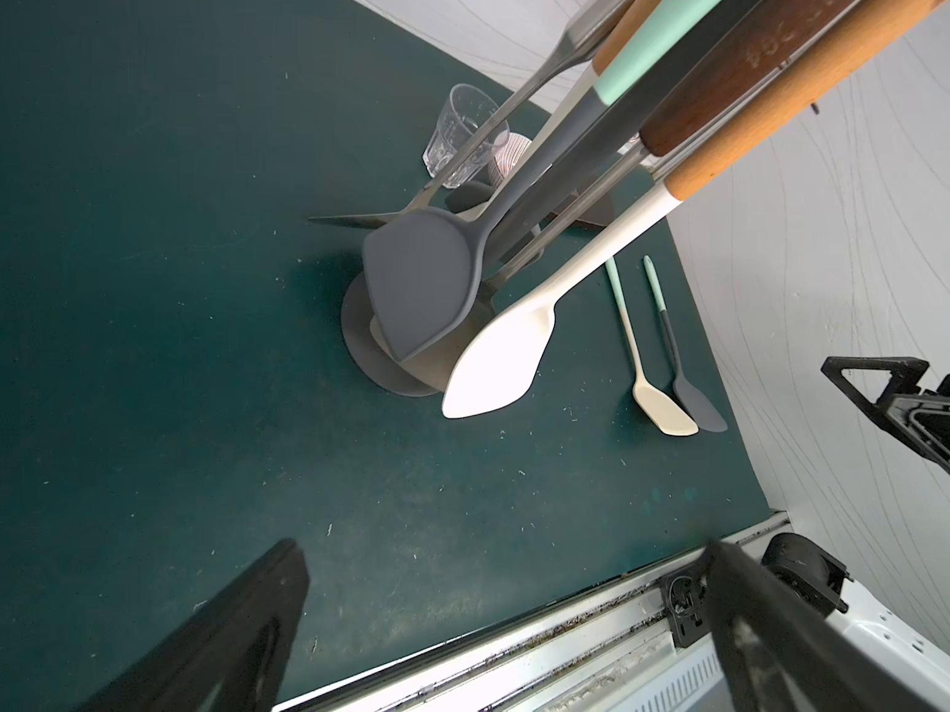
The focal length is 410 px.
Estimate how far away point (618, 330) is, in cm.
64.1
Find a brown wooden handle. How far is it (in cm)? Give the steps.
Position in the image: (802, 5)
Edges: (732, 30), (770, 73)
Size in the image = sqrt((770 - 732)^2 + (73 - 30)^2) = 57 px
Physical size: about 2.0 cm
Depth = focal length * physical size / size in the image = 410 * 2.0 / 57 = 14.4 cm
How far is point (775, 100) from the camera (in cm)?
16.4
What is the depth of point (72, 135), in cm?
31.0
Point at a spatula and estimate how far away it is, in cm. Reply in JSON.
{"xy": [492, 376], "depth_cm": 31.9}
